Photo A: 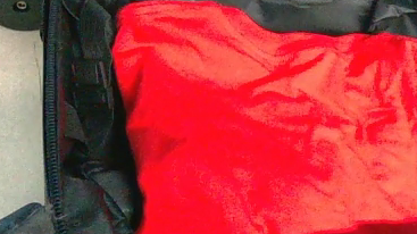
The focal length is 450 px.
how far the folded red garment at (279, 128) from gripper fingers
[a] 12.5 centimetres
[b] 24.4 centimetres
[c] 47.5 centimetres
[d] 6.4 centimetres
[b]
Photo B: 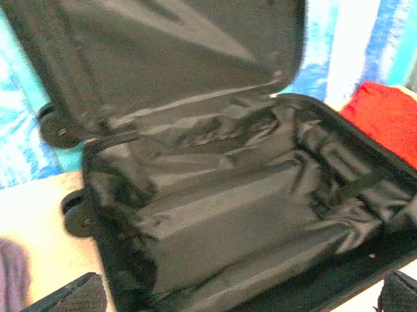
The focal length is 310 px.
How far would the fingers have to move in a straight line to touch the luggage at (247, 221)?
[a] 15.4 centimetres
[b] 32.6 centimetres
[b]
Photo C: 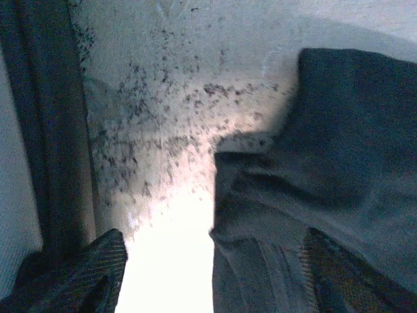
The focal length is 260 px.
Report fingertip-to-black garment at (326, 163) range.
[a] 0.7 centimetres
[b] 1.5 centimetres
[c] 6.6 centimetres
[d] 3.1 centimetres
[c]
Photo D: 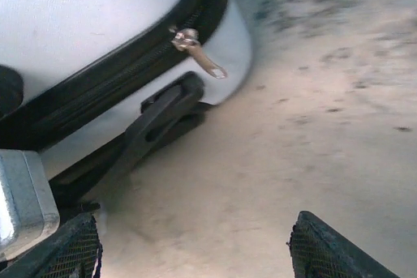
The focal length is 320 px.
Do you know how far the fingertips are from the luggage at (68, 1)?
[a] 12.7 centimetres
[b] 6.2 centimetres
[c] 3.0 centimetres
[a]
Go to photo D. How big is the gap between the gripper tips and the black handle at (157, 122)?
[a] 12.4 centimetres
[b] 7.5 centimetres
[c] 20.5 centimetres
[a]
